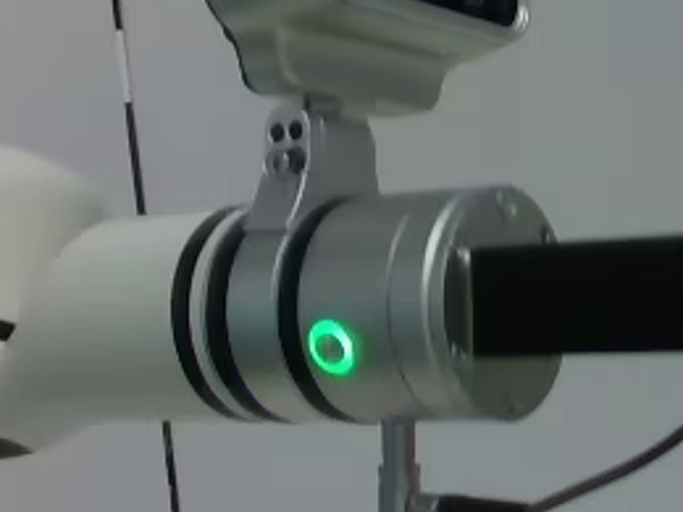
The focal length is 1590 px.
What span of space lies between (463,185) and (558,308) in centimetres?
48.6

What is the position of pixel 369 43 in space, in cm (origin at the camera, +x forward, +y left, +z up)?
(38.4, -0.7, 5.1)

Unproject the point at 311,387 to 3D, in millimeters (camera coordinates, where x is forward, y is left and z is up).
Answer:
(368, 7, -30)

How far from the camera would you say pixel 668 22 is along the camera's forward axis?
818 millimetres

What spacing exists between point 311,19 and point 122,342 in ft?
0.308

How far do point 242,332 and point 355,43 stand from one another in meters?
0.074

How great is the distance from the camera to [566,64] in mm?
811

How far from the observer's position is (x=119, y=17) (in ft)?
2.545

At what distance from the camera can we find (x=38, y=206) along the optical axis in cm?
43.8

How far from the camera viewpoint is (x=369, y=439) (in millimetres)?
804

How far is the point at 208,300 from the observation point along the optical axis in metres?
0.383

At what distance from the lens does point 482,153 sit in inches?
31.76

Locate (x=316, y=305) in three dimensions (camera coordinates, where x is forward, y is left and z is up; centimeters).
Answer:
(36.2, 0.6, -1.1)

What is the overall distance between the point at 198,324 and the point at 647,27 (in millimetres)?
492

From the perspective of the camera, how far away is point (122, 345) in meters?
0.401

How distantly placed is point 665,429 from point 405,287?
0.513 metres

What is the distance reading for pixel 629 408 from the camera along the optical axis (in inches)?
32.43
